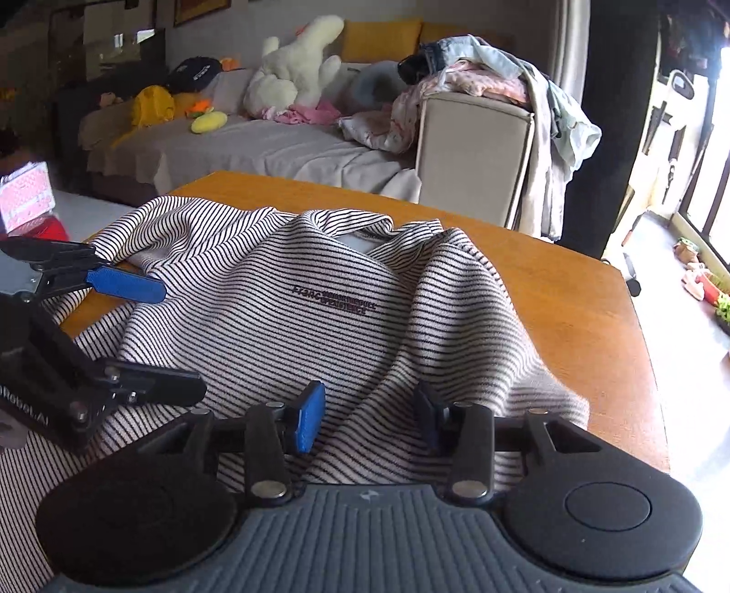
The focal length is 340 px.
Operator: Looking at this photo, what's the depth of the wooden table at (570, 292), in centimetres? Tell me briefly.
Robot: The depth of the wooden table at (570, 292) is 27.2 cm.
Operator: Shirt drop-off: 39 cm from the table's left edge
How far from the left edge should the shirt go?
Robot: 39 cm
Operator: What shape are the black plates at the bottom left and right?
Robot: Round, like discs
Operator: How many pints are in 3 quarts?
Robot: 6 pints
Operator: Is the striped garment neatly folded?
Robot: No, it is loosely spread out and rumpled.
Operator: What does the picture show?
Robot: A black robot gripper with blue-tipped fingers is over a striped garment on a wooden table, with a sofa holding plush toys and clothes behind it.
